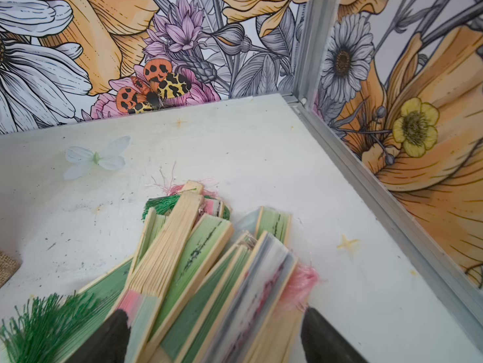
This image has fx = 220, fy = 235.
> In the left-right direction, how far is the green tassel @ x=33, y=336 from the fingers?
left: 5 inches
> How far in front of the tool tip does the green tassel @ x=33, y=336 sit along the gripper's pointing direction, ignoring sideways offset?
1 inch
